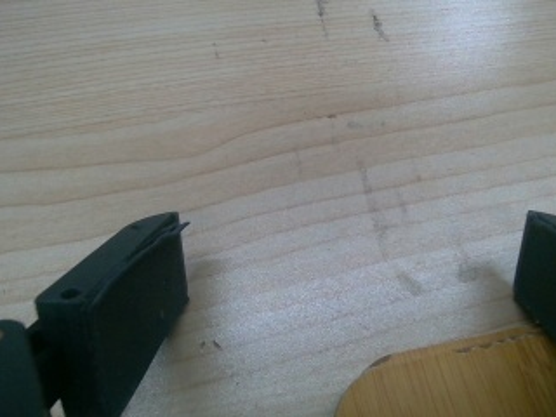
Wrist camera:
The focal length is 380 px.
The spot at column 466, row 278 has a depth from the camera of 0.10m.
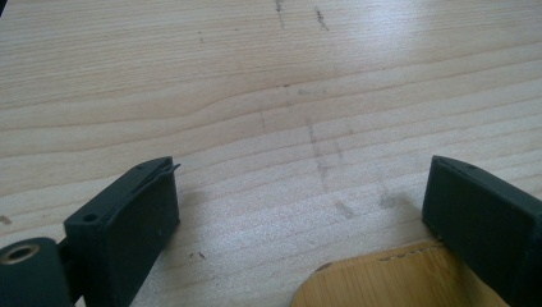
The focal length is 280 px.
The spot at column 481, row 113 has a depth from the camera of 0.12m.
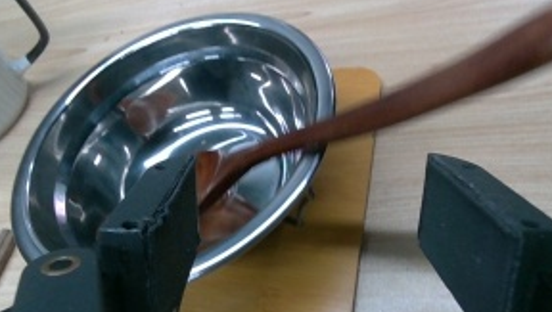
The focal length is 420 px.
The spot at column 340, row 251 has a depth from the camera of 0.16m.
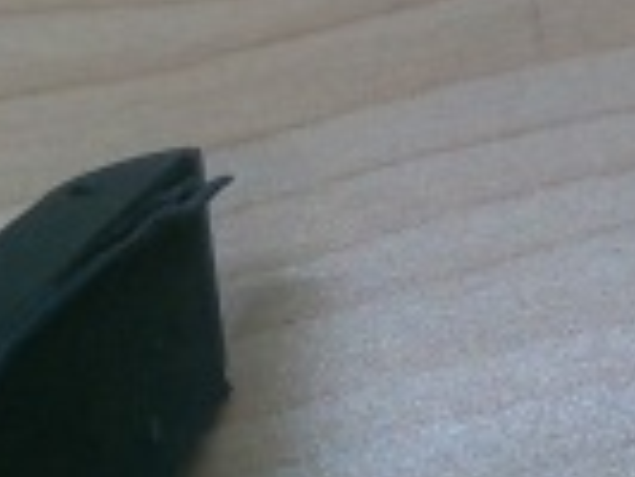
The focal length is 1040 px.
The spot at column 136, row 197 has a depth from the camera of 0.08m.
